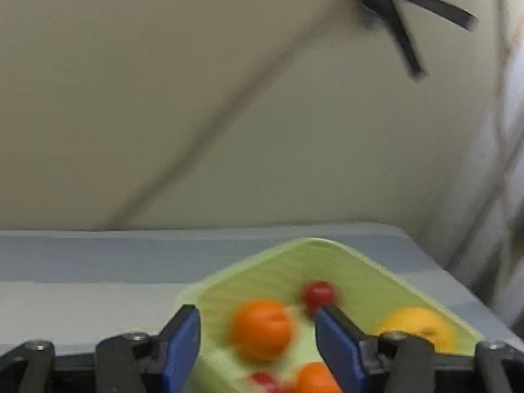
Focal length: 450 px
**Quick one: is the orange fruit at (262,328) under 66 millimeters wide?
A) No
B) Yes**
B) Yes

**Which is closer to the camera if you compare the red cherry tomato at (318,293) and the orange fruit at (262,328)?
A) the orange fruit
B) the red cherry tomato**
A) the orange fruit

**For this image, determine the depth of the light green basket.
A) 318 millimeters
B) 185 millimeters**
A) 318 millimeters

